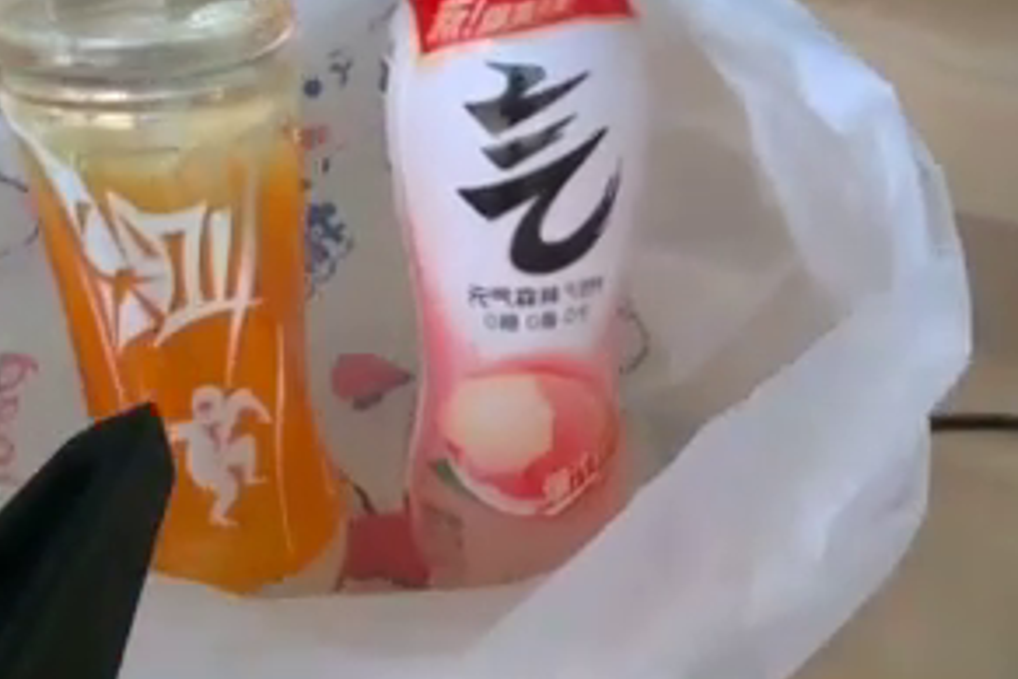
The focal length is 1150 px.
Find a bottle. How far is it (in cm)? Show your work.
Position in the image: (134, 12)
Edges: (43, 238), (301, 211)
Apparent size = √((301 - 43)² + (238 - 211)²) = 259 px
Physical size ≈ 5.8 cm
Distance = focal length × physical size / apparent size = 1150 × 5.8 / 259 = 25.8 cm
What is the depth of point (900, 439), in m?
0.300
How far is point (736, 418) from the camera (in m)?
0.265
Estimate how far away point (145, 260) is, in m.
0.260
